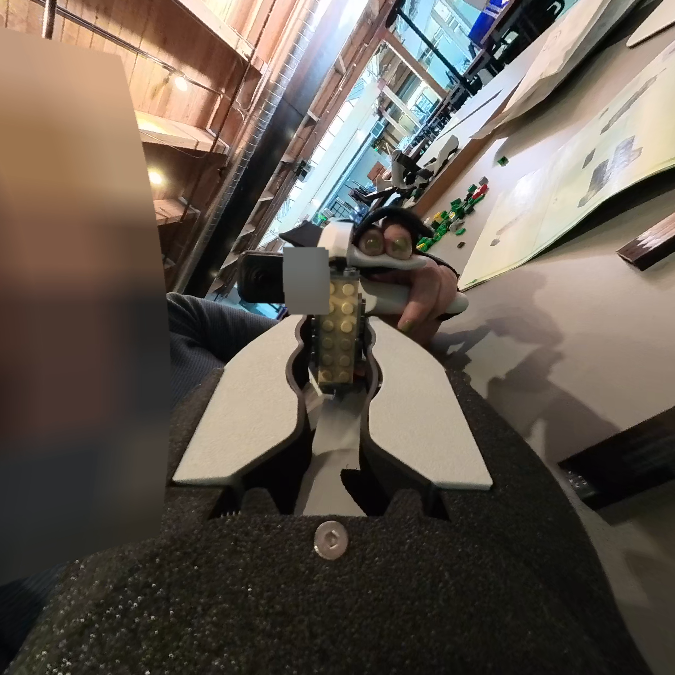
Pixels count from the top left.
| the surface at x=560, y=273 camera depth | 0.195 m |
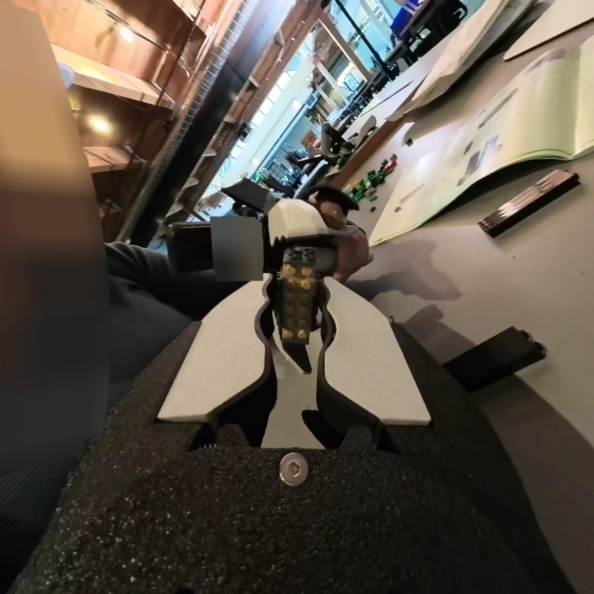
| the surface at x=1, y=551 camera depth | 0.175 m |
